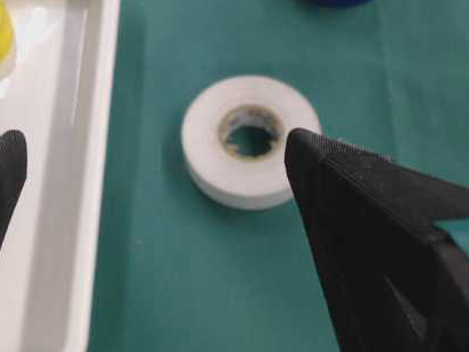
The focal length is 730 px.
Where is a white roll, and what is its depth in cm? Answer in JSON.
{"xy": [241, 181], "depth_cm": 38.8}
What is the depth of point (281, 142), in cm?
39.7
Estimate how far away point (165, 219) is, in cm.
39.9
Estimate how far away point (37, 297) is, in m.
0.382
